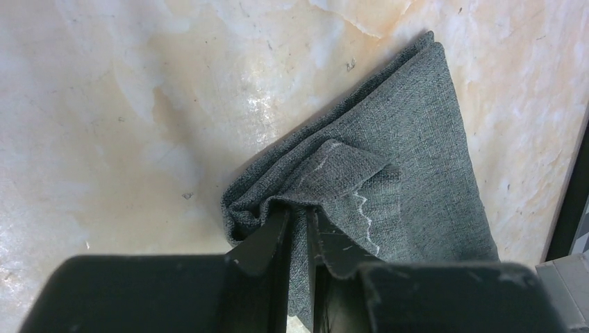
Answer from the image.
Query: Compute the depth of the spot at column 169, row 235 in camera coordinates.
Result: 132 millimeters.
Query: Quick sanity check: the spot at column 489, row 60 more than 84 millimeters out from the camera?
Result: Yes.
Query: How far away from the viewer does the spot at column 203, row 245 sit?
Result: 142 millimeters.
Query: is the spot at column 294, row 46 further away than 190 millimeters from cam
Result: No.
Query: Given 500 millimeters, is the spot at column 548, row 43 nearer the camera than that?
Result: Yes.
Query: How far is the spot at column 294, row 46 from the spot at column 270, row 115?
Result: 33 millimeters.
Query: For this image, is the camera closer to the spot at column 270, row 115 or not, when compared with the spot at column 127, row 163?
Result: No.
